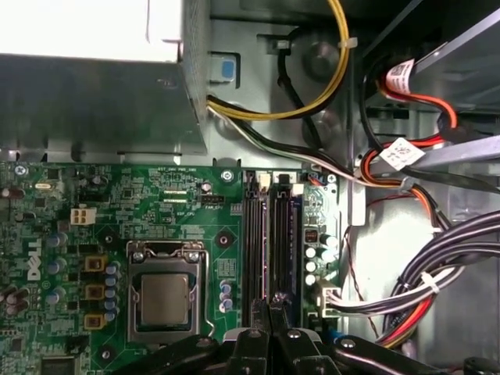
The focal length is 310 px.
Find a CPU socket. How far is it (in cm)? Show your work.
Position in the image: (166, 281)
Endpoints: (129, 292), (201, 292)
Apparent span = 201 - 129 = 72 px
Actual span ≈ 4.6 cm
Depth = focal length · actual span / apparent span = 310 · 4.6 / 72 = 19.8 cm
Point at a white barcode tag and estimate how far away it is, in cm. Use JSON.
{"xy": [401, 154], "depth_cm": 14.6}
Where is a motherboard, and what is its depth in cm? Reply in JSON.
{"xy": [127, 261], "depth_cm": 20.1}
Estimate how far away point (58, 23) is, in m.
0.066
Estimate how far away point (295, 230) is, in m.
0.199
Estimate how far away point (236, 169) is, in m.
0.211
